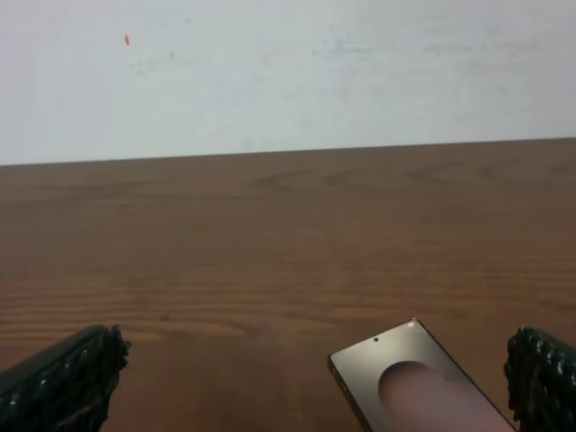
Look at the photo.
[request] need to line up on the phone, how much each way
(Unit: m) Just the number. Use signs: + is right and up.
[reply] 0.062, -0.151
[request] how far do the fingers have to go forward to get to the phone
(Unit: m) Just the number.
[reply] 0.111
